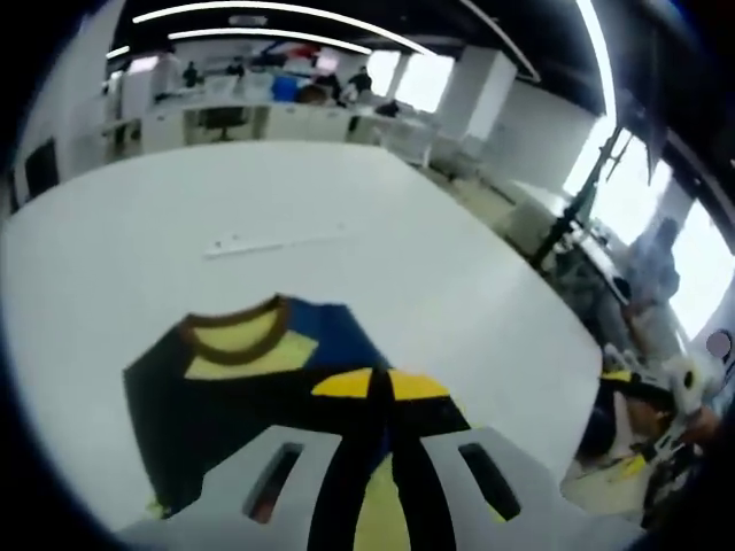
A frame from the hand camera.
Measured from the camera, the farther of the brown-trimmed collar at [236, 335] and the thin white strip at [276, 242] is the thin white strip.
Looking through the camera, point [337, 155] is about 30.9 inches away.
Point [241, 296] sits 11.1 inches from the camera.
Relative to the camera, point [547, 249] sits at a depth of 29.2 inches.
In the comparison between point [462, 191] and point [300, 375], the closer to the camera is point [300, 375].
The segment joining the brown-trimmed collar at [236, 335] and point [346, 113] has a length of 92.8 inches.
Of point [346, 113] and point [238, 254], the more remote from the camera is point [346, 113].
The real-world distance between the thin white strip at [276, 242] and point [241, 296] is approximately 4.8 inches.
